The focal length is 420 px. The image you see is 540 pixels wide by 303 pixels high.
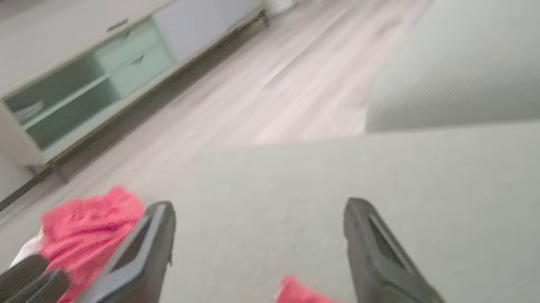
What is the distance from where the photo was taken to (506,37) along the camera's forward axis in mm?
531

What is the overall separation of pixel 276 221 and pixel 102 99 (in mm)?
2221

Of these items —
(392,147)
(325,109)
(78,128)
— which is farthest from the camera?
(78,128)

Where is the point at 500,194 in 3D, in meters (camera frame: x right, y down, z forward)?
(0.149, 0.028, 0.275)

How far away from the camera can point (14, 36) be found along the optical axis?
2.25m

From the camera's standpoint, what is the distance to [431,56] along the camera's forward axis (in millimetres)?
587

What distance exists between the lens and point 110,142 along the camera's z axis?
2.35 m

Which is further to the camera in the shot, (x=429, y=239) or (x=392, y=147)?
(x=392, y=147)

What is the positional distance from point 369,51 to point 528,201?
166.6cm

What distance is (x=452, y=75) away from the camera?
53.6 centimetres

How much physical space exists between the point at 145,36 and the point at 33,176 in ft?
3.34

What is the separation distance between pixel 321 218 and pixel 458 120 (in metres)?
0.28

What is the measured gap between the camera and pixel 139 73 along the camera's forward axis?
7.881 feet

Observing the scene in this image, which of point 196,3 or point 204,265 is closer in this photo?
point 204,265

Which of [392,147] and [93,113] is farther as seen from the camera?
[93,113]

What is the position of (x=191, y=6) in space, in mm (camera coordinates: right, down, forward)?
(-495, -912, 2693)

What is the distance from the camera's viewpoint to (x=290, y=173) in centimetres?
42.5

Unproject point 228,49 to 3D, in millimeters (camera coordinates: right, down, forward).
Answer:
(-310, -749, 3158)

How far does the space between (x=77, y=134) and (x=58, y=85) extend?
0.913 feet

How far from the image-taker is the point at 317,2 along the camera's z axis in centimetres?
330.8

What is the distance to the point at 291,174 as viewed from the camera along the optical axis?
424mm

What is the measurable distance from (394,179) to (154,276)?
284mm

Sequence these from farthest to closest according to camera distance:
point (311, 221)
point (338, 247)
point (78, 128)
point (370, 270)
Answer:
point (78, 128)
point (311, 221)
point (338, 247)
point (370, 270)
